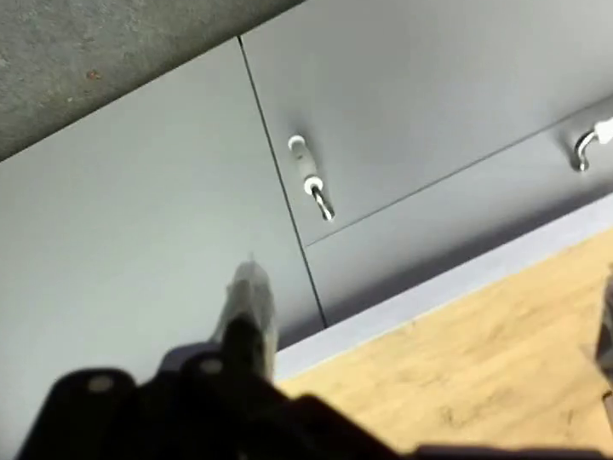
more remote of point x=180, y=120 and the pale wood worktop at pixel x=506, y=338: point x=180, y=120
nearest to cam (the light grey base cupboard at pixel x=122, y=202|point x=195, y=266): point x=195, y=266
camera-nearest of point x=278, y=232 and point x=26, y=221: point x=278, y=232
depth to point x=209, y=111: 32.1 in
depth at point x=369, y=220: 21.0 in
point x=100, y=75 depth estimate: 42.4 in
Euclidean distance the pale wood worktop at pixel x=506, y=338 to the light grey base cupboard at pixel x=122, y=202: 18.5 in
